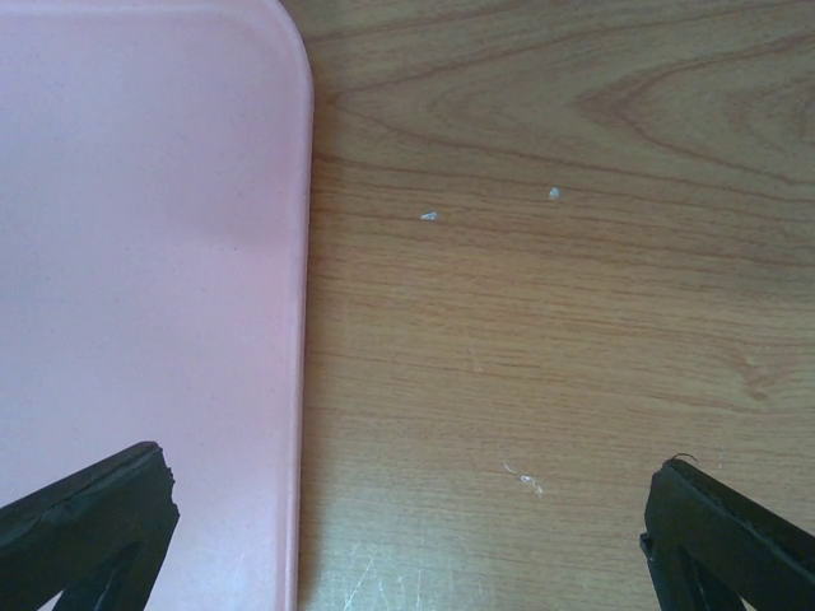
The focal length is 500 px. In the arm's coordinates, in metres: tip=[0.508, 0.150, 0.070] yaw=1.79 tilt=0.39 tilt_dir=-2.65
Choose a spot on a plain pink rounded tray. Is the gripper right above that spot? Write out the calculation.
Plain pink rounded tray: pixel (157, 115)
Going straight down, the gripper lands at: (435, 404)
Gap right in the picture ≈ -0.084 m
Gap up in the picture ≈ 0.086 m
Picture right, in the arm's axes = (cos(yaw), sin(yaw)) = (cos(1.79), sin(1.79)) = (-0.217, 0.976)
Picture up, in the arm's axes = (-sin(yaw), cos(yaw)) = (-0.976, -0.217)
Move = gap right × picture right + gap up × picture up = -0.084 × (-0.217, 0.976) + 0.086 × (-0.976, -0.217) = (-0.066, -0.101) m
Target = tip + move = (0.508, 0.150) + (-0.066, -0.101) = (0.442, 0.049) m
Distance to move = √((-0.066)² + (-0.101)²) = 0.121 m
Lined up (within 0.02 m)? 0.121 ≥ 0.02, so no
